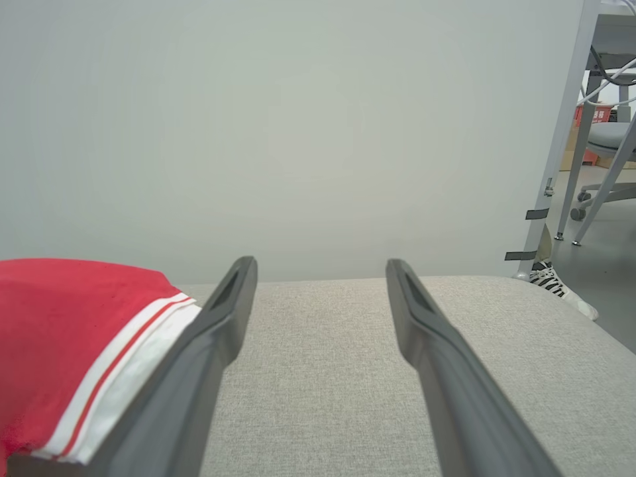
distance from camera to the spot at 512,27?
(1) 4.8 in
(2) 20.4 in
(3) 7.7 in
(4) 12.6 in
2
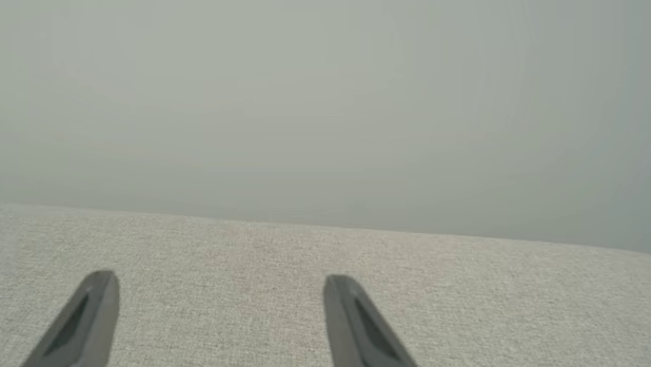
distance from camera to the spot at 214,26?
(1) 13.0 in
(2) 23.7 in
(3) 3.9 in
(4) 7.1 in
2
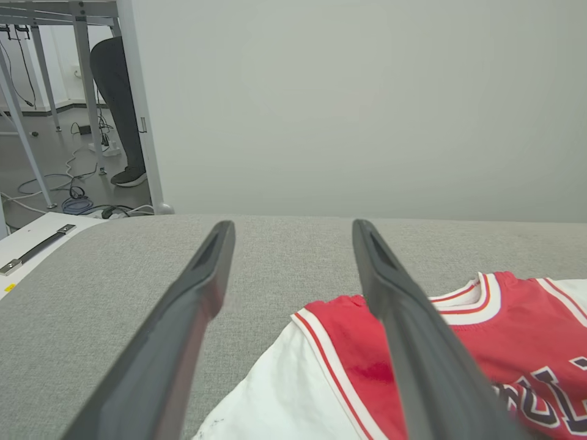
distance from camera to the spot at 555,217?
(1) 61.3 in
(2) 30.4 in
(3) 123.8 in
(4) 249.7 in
2
